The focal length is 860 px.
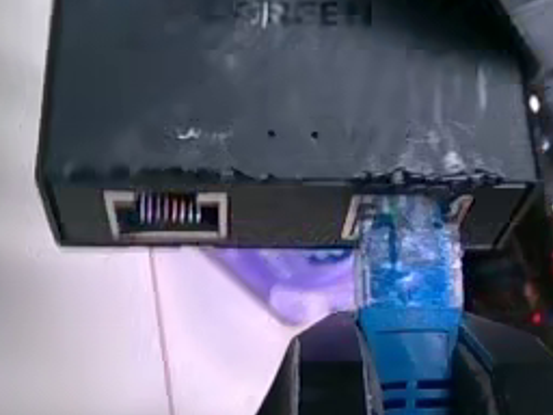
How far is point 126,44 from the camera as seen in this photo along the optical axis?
100 millimetres

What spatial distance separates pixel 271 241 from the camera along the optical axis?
10.6 cm

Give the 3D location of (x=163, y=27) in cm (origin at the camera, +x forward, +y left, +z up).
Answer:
(10.2, 1.3, 2.1)

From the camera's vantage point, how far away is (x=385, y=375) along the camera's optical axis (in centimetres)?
9.3

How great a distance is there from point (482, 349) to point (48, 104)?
54mm

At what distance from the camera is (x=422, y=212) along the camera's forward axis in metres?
0.098

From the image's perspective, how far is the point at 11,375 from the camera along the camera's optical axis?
0.226m

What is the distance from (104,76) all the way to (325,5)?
0.027 metres

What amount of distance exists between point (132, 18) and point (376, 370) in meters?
0.049

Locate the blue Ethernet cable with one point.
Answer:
(413,340)

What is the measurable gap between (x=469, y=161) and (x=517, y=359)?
0.078 ft

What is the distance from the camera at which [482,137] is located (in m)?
0.099

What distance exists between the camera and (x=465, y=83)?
0.101 meters

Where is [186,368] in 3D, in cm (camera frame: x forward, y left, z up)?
(32.7, 3.5, -6.2)

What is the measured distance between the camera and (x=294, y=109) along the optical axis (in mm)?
97
